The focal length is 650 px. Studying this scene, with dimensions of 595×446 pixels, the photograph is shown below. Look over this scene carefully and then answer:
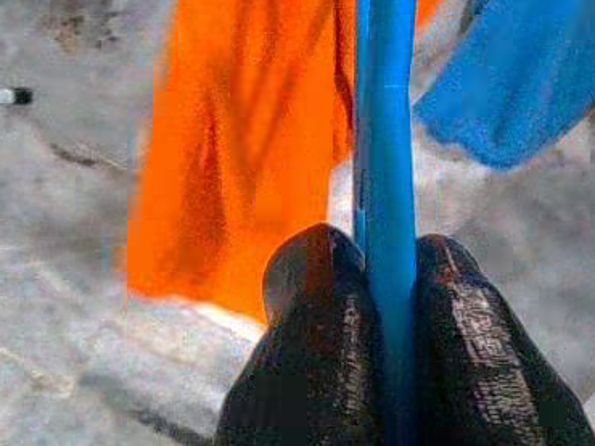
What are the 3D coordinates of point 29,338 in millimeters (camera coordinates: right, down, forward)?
(-335, 145, 834)

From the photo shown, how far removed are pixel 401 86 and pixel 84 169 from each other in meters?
0.967

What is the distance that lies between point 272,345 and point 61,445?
78.7cm

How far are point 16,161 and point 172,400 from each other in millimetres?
436

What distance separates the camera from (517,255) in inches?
39.02

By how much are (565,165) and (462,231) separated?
260 mm

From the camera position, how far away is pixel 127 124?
1043 millimetres

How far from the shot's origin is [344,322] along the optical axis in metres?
0.068

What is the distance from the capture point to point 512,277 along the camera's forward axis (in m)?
0.968

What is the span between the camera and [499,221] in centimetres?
102.4

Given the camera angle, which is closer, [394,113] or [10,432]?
[394,113]

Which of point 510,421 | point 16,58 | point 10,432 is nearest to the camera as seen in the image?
point 510,421

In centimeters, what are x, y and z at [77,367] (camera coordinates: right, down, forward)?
(-27.1, 17.9, 82.0)

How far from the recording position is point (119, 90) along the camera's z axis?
3.545 ft

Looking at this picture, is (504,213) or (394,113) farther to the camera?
(504,213)

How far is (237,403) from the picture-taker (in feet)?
0.216

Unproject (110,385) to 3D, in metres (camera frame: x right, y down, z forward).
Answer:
(-0.229, 0.200, 0.811)

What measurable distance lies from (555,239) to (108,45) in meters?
0.811

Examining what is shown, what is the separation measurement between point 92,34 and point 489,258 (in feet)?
2.514

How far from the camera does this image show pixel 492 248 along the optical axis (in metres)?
0.992

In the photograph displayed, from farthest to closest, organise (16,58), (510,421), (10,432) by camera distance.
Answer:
(16,58) > (10,432) > (510,421)

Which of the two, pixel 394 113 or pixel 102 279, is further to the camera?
pixel 102 279

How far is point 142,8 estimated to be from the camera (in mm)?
1198
